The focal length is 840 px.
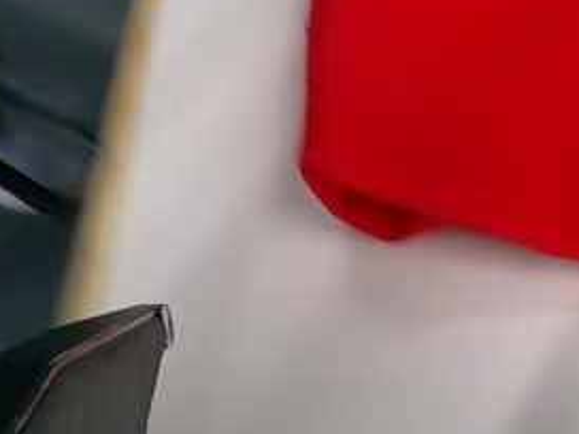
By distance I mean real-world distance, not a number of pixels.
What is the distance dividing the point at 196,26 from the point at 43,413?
0.360ft

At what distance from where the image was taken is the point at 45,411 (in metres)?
0.072

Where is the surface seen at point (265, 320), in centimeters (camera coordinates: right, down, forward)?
(-0.4, 1.7, 13.9)

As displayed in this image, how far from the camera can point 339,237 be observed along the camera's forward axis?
0.145 m

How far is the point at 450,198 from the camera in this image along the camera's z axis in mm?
147

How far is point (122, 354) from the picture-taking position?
91 millimetres

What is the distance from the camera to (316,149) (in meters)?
0.152

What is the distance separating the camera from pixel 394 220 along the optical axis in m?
0.147

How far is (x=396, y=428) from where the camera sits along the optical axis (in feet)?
0.424

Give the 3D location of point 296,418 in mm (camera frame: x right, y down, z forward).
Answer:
(1, 31, 130)

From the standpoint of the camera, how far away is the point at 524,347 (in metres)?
0.134

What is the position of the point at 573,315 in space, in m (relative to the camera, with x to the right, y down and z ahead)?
(0.048, 0.017, 0.135)

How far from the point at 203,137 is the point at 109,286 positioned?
32 mm

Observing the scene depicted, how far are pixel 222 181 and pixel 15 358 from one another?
0.249 feet

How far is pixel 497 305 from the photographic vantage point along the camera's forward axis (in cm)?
13.7

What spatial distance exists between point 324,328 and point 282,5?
69 millimetres

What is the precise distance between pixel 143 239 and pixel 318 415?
43mm
